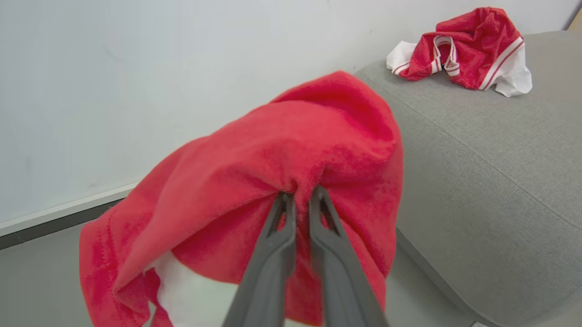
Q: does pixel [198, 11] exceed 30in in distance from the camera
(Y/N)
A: N
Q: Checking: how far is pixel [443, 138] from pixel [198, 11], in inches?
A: 19.0in
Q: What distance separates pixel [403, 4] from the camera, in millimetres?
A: 717mm
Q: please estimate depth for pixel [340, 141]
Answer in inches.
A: 4.0in
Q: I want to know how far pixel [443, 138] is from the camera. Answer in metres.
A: 0.455m
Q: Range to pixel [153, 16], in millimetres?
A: 474mm
